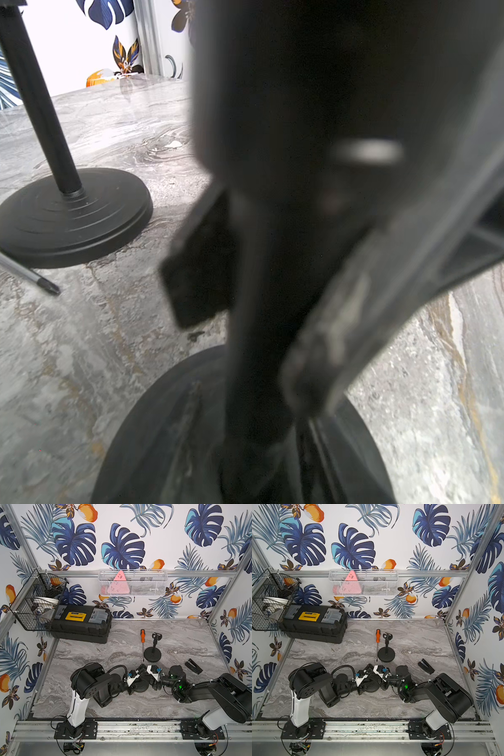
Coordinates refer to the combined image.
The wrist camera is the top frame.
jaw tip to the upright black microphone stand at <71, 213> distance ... 18.6 cm.
